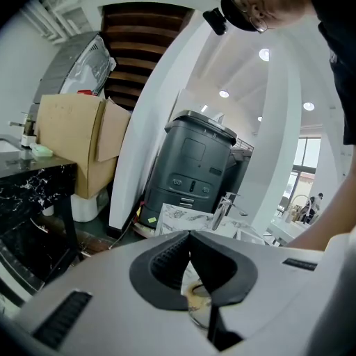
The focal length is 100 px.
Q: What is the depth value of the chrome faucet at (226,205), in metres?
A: From where the picture was taken, the chrome faucet at (226,205) is about 0.374 metres away.
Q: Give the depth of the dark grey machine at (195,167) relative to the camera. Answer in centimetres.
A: Seen from the camera, the dark grey machine at (195,167) lies at a depth of 72.1 centimetres.
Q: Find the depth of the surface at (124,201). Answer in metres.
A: The surface at (124,201) is at a depth of 0.637 metres.
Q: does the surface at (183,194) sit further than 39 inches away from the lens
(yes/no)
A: no
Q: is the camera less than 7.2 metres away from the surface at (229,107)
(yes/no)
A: yes
